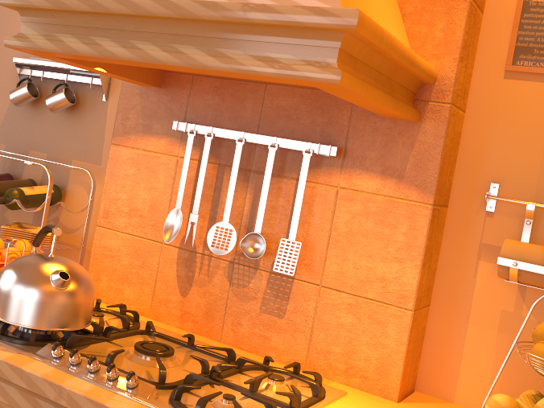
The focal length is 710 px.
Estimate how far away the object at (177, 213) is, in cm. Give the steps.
Edges: (194, 134), (166, 243)
Actual span ≈ 31.5 cm
Span in pixels = √((194 - 166)² + (243 - 134)²) = 113 px
Distance from the camera = focal length · actual span / span in pixels = 710 · 31.5 / 113 = 197.9 cm
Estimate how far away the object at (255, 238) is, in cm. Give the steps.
Edges: (270, 144), (257, 258)
Actual span ≈ 30.4 cm
Span in pixels = √((270 - 257)² + (258 - 144)²) = 115 px
Distance from the camera = focal length · actual span / span in pixels = 710 · 30.4 / 115 = 187.7 cm
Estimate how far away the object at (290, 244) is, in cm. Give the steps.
Edges: (312, 151), (280, 273)
Actual span ≈ 32.1 cm
Span in pixels = √((312 - 280)² + (273 - 151)²) = 126 px
Distance from the camera = focal length · actual span / span in pixels = 710 · 32.1 / 126 = 180.9 cm
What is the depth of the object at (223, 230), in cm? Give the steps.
Edges: (237, 138), (228, 253)
Actual span ≈ 30.9 cm
Span in pixels = √((237 - 228)² + (253 - 138)²) = 115 px
Distance from the camera = focal length · actual span / span in pixels = 710 · 30.9 / 115 = 190.8 cm
